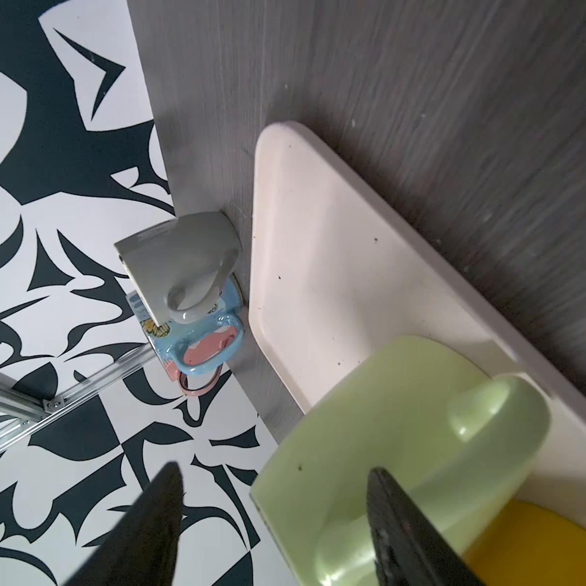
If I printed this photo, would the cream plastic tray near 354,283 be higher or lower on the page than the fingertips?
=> higher
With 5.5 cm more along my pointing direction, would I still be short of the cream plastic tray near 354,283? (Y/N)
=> Y
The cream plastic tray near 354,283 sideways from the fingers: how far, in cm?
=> 4.3 cm right
